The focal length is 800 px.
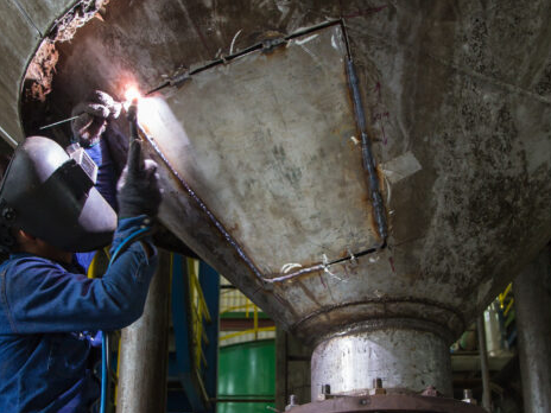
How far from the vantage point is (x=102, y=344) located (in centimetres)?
207

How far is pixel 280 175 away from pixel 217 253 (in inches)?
17.1

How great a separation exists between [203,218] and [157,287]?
2.45 meters

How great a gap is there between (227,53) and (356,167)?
1.52 feet

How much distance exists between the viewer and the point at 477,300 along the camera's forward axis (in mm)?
2558

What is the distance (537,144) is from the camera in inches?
91.2

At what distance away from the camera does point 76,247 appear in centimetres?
221

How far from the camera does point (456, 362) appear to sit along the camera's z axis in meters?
8.19

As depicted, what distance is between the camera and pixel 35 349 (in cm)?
200

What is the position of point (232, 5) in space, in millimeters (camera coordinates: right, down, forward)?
(-110, -512, 2064)

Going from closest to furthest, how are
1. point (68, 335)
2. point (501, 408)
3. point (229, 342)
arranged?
point (68, 335)
point (501, 408)
point (229, 342)

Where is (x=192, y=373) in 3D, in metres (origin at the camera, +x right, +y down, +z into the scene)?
(-0.65, 1.33, 6.27)

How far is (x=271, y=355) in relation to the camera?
37.7 feet

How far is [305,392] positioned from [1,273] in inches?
252

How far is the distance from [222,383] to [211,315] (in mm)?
4232

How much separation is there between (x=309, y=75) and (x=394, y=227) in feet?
1.65

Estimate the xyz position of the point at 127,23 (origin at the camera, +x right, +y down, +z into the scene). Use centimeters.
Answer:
(-39, -49, 216)

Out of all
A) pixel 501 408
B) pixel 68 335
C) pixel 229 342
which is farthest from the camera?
pixel 229 342

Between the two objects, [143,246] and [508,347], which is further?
[508,347]

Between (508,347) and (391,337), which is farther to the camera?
(508,347)

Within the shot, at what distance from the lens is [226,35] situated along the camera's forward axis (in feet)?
6.94

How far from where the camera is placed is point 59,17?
215cm
